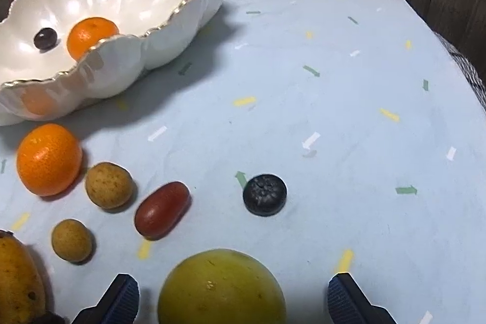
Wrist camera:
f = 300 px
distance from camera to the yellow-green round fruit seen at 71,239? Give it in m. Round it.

About 0.13 m

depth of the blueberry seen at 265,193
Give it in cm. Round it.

About 14 cm

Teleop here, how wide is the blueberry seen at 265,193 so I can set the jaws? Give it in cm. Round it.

About 2 cm

